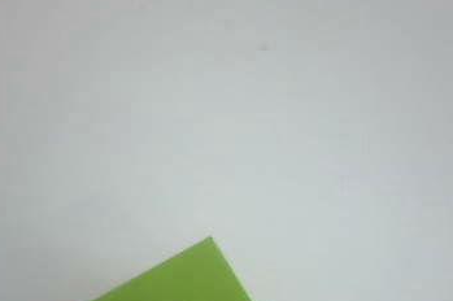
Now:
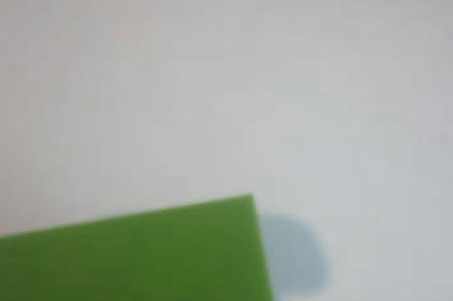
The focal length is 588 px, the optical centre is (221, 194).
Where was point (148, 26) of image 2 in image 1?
out of view
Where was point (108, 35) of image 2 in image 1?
out of view
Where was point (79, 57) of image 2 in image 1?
out of view
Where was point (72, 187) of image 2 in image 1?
out of view
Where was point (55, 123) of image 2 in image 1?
out of view
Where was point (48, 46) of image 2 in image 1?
out of view
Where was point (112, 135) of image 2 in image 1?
out of view
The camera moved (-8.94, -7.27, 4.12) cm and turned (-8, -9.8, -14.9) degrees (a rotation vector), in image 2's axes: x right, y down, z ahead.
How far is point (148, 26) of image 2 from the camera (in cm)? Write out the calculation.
Match in image 1: out of view, so can't triangulate
Depth ≈ 22.8 cm
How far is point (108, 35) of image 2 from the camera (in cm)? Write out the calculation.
Match in image 1: out of view, so can't triangulate
Depth ≈ 22.7 cm
